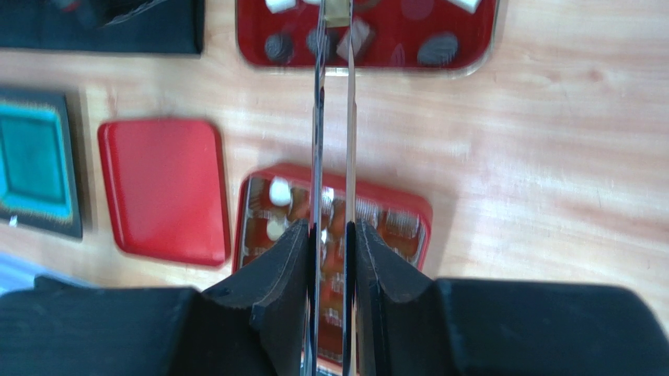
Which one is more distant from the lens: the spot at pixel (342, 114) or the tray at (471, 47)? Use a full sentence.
Of the spot at pixel (342, 114) and the tray at (471, 47), the one farther from the camera is the spot at pixel (342, 114).
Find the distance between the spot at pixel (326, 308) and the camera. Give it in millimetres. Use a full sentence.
The distance from the camera to the spot at pixel (326, 308) is 351 mm.
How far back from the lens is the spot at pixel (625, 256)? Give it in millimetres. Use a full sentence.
In this image, the depth of the spot at pixel (625, 256) is roughly 291 mm.
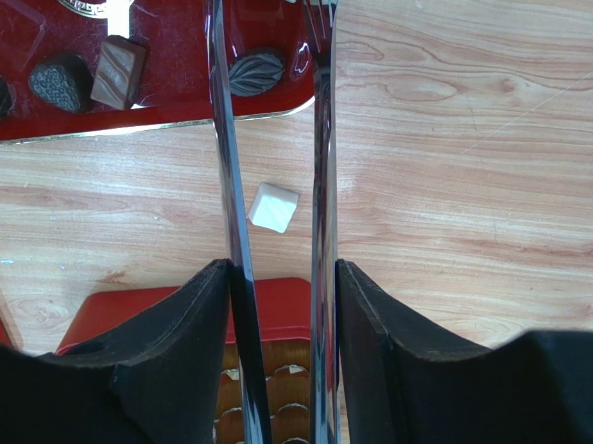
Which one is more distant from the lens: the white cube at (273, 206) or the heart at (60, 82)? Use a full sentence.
Of the white cube at (273, 206) and the heart at (60, 82), the one farther from the camera is the white cube.
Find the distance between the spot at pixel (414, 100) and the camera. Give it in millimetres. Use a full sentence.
The distance from the camera to the spot at pixel (414, 100) is 255 mm.
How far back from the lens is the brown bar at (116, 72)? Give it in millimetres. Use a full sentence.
In this image, the depth of the brown bar at (116, 72) is roughly 216 mm.
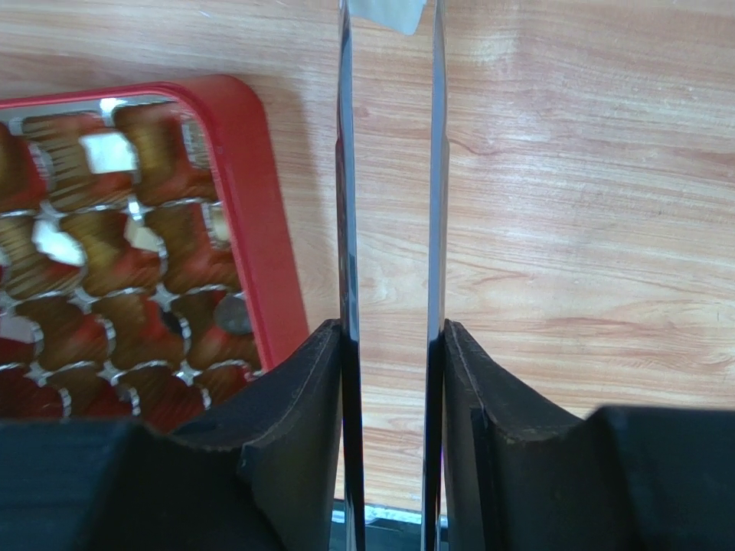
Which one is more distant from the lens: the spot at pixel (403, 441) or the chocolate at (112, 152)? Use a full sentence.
Of the spot at pixel (403, 441) and the chocolate at (112, 152), the one farther from the camera is the spot at pixel (403, 441).
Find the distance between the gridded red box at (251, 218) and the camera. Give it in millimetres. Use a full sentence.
The distance from the camera to the gridded red box at (251, 218) is 218 mm.
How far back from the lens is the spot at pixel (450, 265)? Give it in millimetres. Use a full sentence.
In this image, the depth of the spot at pixel (450, 265) is roughly 261 mm.
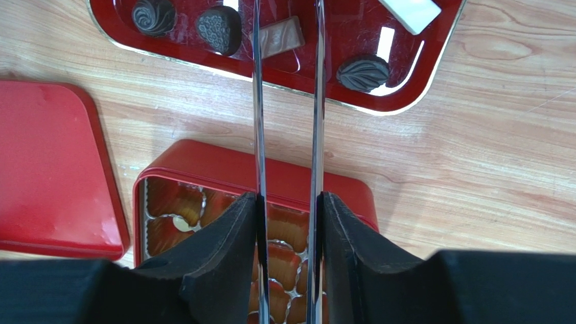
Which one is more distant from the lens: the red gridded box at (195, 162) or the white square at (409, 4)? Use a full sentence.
Of the red gridded box at (195, 162) and the white square at (409, 4), the one farther from the camera is the red gridded box.
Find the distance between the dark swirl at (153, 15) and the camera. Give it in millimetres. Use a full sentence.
The distance from the camera to the dark swirl at (153, 15) is 222 mm.
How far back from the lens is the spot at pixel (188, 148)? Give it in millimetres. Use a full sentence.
In this image, the depth of the spot at pixel (188, 148) is roughly 264 mm.
